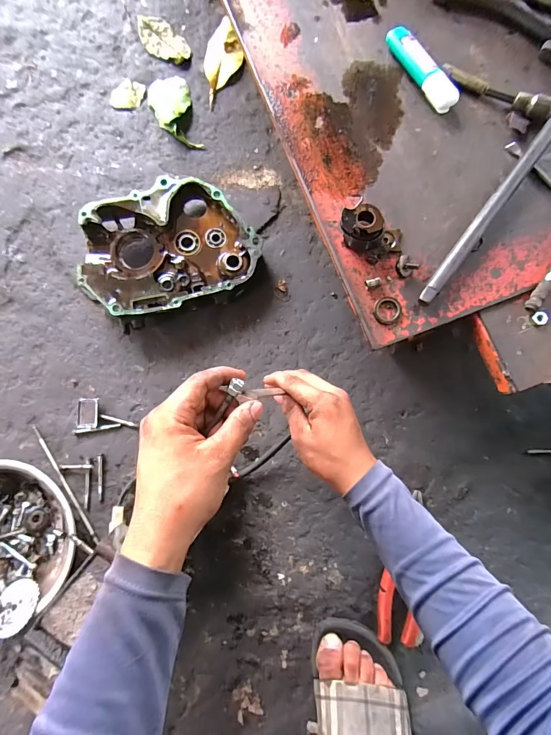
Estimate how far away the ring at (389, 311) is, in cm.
35.3
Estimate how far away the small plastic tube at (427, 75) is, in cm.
37.2
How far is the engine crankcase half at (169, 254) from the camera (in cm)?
51.3
